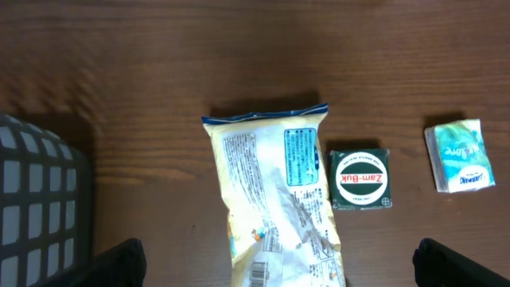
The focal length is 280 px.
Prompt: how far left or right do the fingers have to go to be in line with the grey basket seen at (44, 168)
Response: 7.7 in to the left

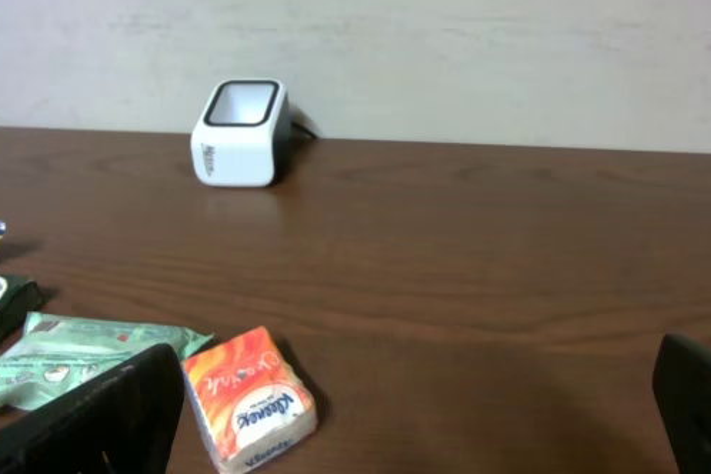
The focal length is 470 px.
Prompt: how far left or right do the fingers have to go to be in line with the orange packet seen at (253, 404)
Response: 3.2 in to the left

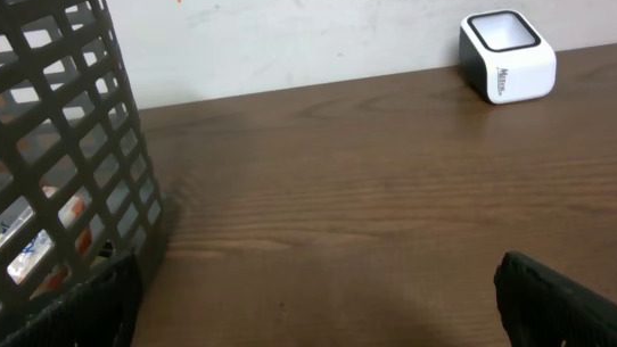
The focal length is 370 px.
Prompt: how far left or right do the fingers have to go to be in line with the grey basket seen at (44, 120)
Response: 5.5 in to the left

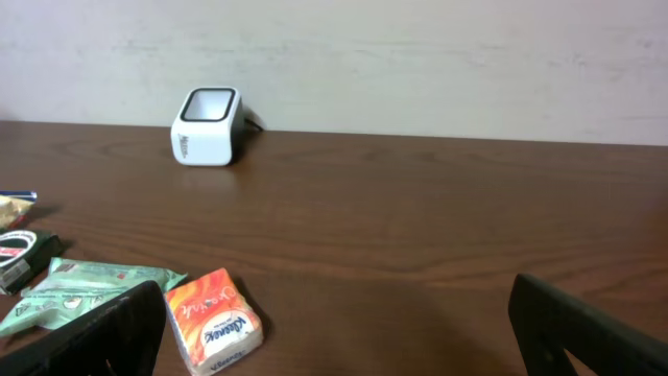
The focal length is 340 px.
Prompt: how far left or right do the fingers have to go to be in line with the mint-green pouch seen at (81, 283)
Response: 8.1 in to the left

